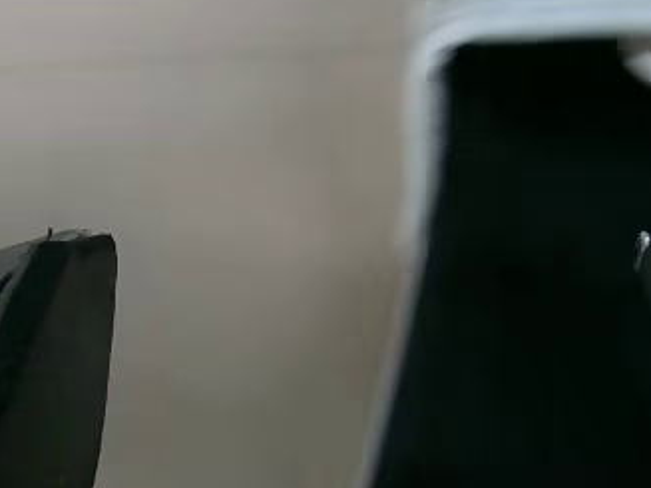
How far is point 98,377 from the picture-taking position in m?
0.09

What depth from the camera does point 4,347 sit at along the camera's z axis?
66 mm

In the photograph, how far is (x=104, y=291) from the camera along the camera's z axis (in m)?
0.10

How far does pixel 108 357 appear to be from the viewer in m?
0.10

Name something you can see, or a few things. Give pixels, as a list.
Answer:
- footbed [558, 299]

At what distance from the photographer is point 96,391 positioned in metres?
0.09
